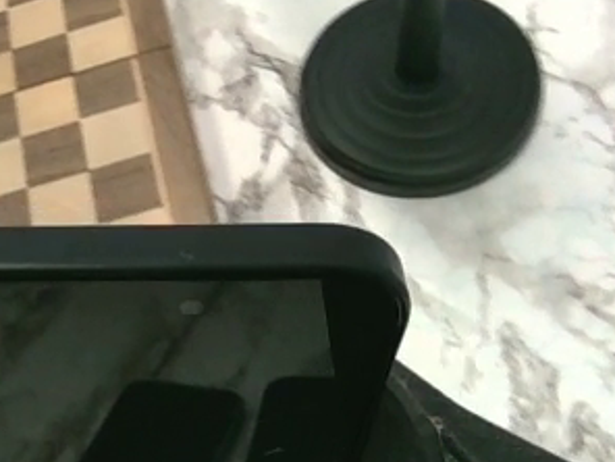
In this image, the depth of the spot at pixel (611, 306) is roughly 14 inches.
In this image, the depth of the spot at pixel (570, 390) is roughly 13 inches.
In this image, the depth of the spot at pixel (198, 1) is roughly 18 inches.
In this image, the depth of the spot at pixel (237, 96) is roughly 16 inches.
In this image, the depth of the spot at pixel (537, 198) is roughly 15 inches.
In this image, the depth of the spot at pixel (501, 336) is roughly 14 inches.
